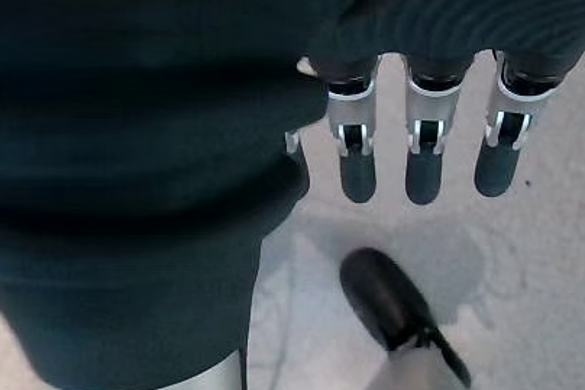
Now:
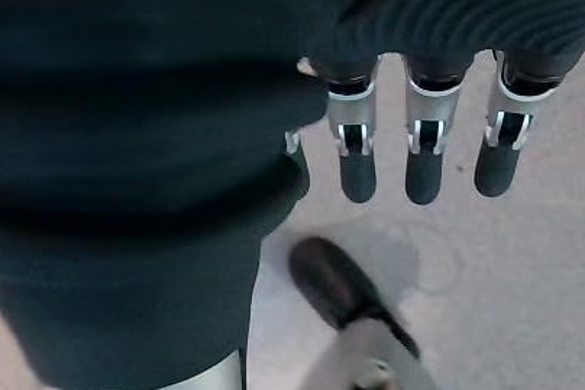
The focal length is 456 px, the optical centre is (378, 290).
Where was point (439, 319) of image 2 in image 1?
[494, 344]
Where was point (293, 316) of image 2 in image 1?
[340, 329]
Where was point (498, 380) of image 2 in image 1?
out of view
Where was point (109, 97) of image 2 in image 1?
on the gripper
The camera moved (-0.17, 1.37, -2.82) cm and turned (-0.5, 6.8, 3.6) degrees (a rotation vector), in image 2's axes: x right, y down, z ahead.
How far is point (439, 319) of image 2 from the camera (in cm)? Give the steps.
Same point in image 1: (494, 344)
Lens distortion: small
Corrected for the turn = (494, 344) rotated by (0.5, -6.8, -3.6) degrees = (441, 333)
Parallax in y = 333 - 319 = 14 px
Pixels from centre = 333 - 290 = 43 px
Depth = (focal length × move down - pixels from centre × move ahead) / parallax = (456 × 1.37 - 43 × (-2.82)) / 14 = (624.72 - (-121.26)) / 14 = 745.98 / 14 = 53.3 cm
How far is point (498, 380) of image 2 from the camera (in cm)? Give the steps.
Same point in image 1: out of view, so can't triangulate
Depth by eye ≈ 53.0 cm
